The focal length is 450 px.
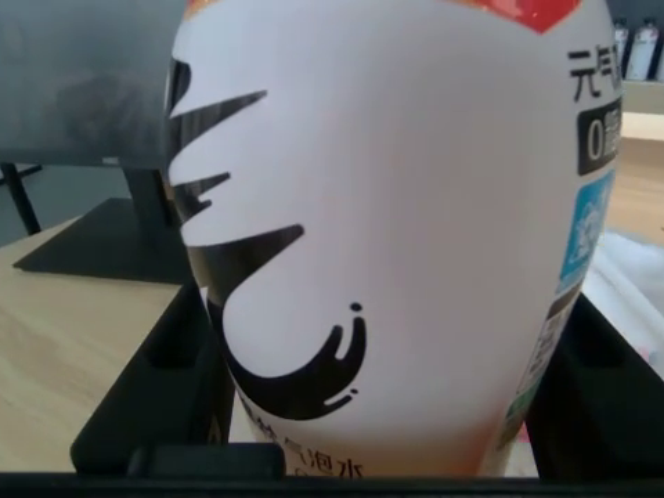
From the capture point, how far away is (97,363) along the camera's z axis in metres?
0.384

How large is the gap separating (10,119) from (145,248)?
0.644ft

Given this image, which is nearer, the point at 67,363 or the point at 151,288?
the point at 67,363

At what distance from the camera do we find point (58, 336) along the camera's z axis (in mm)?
417

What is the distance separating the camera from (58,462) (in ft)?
0.996

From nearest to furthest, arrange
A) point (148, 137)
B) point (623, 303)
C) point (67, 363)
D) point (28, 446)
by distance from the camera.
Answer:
1. point (623, 303)
2. point (28, 446)
3. point (67, 363)
4. point (148, 137)

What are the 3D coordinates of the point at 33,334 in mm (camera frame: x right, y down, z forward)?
(-273, 78, 423)

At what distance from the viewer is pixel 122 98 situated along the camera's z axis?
1.526 feet

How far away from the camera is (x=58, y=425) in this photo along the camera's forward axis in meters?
0.330

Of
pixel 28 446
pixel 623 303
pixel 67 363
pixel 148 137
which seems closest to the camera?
pixel 623 303

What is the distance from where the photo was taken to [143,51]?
446mm

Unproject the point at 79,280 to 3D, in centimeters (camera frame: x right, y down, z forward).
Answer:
(-27.1, 3.4, 49.6)

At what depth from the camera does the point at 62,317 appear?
1.448 ft

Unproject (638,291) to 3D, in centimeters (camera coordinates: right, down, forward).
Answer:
(17.0, 2.3, 25.0)

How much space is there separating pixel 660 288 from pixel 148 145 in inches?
17.76

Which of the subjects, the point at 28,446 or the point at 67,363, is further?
the point at 67,363

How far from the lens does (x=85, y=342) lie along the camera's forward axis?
0.408m

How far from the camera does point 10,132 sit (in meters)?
0.503

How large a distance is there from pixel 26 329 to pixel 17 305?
2.11 inches

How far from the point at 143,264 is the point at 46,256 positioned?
0.130 metres

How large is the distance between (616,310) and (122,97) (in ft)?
1.531

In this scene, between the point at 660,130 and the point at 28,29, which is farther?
the point at 28,29

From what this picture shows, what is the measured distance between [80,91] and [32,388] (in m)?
0.293
